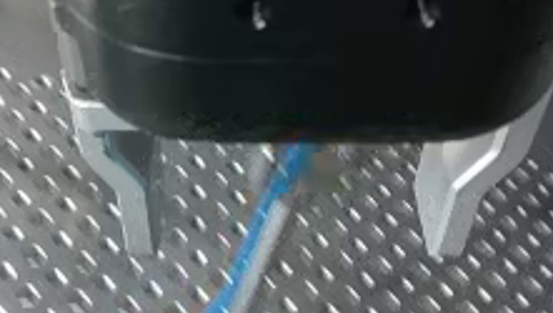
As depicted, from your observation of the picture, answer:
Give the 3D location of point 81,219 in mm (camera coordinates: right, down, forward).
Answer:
(-87, 28, 333)

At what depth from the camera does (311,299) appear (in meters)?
0.339

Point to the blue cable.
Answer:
(223, 296)

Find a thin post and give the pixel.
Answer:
(248, 274)

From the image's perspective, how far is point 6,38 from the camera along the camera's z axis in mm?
402

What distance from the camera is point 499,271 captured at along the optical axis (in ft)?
1.266

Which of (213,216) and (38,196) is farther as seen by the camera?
(213,216)

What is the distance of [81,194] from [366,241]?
139 millimetres

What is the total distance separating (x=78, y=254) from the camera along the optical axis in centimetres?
32.0

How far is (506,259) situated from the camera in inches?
15.49

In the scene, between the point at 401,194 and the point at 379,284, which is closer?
the point at 379,284

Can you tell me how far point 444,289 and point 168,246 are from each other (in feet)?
0.441

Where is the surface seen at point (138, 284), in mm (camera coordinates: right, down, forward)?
(-58, 54, 318)

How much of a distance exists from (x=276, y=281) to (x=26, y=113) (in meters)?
0.148

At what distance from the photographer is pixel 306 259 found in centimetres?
35.8

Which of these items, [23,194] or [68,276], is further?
[23,194]

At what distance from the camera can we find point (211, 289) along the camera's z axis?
327 millimetres

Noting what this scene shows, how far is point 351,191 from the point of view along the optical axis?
15.58 inches

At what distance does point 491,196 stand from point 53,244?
0.783ft
